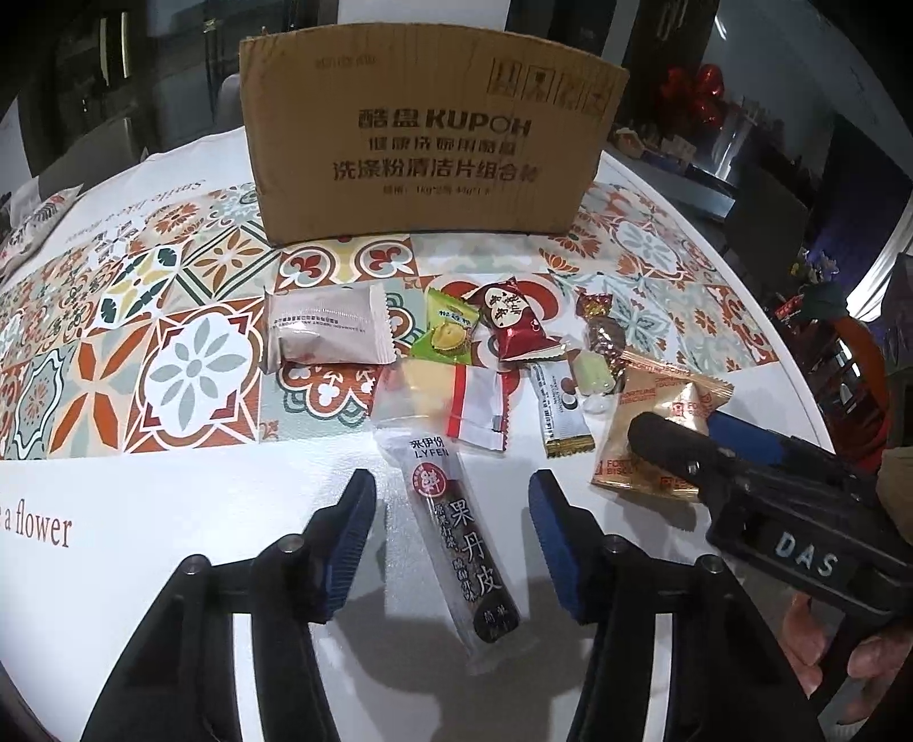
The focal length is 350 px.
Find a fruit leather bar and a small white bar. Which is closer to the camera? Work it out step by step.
Fruit leather bar: pixel (464, 541), depth ≈ 11.6 cm
Small white bar: pixel (561, 414), depth ≈ 16.2 cm
Compare the depths: 11.6 < 16.2
Answer: fruit leather bar
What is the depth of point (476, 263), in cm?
22.1
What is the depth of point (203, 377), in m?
0.15
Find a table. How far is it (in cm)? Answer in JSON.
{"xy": [200, 513], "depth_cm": 11.8}
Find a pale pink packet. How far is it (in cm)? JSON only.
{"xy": [328, 331], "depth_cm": 14.8}
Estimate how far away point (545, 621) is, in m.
0.12
